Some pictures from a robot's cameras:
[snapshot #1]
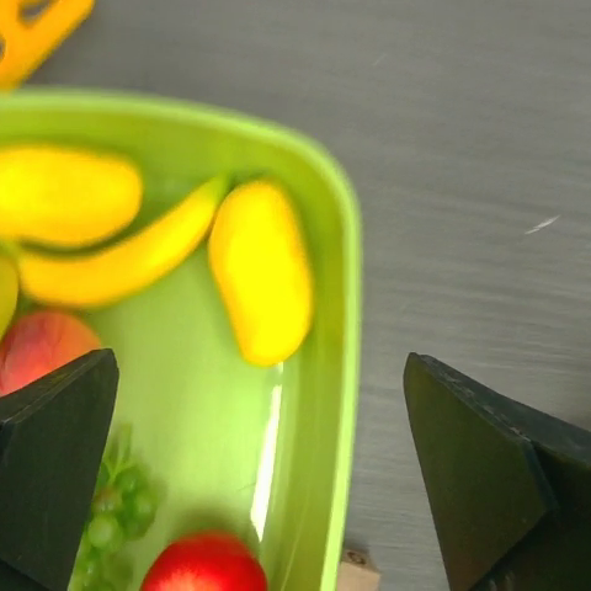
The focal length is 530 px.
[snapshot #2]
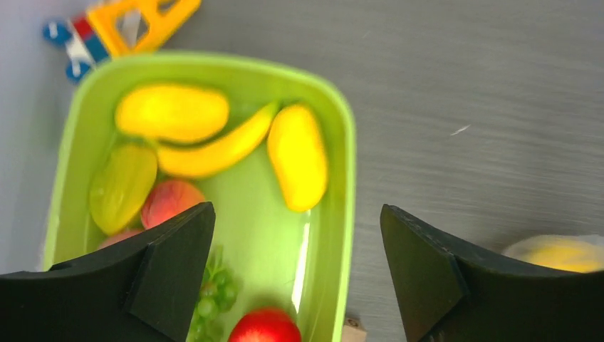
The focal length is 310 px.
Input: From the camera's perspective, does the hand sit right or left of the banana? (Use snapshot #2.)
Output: right
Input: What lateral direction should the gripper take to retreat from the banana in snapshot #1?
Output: right
